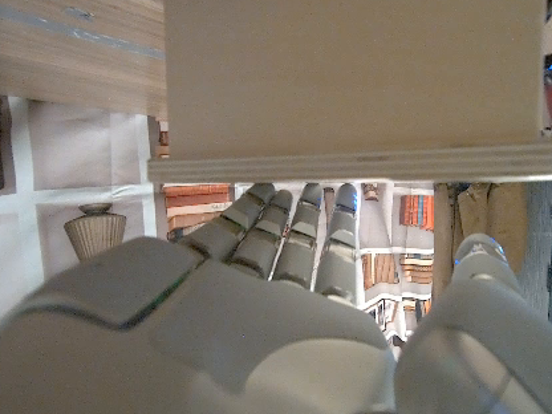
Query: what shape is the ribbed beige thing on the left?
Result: it's like a vase, wide near the top and narrowing toward the bottom.
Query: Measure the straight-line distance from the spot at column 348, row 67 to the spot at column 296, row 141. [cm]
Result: approx. 2.7 cm
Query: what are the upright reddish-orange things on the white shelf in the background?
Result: they look like books
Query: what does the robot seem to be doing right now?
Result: reaching under a wooden board
